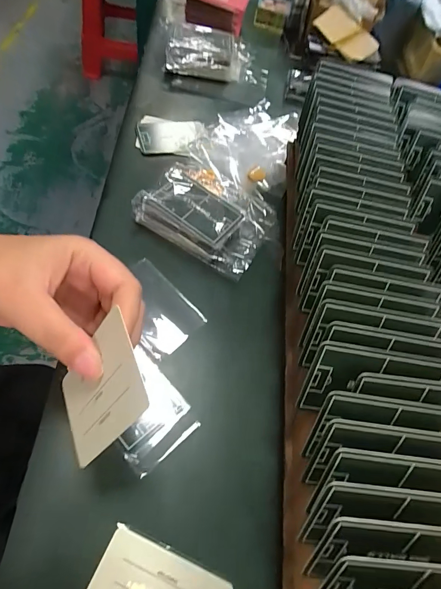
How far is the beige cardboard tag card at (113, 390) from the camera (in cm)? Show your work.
Edges: (116, 306), (80, 468)
Actual size ≈ 8.6 cm
Apparent size = sqrt((116 - 80)^2 + (468 - 306)^2) = 166 px
Focal length ≈ 340 px
Distance = focal length * actual size / apparent size = 340 * 8.6 / 166 = 17.6 cm
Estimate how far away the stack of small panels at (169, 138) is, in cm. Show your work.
Edges: (136, 125), (202, 133)
Actual size ≈ 8.1 cm
Apparent size = sqrt((202 - 136)^2 + (133 - 125)^2) = 66 px
Distance = focal length * actual size / apparent size = 340 * 8.1 / 66 = 41.7 cm
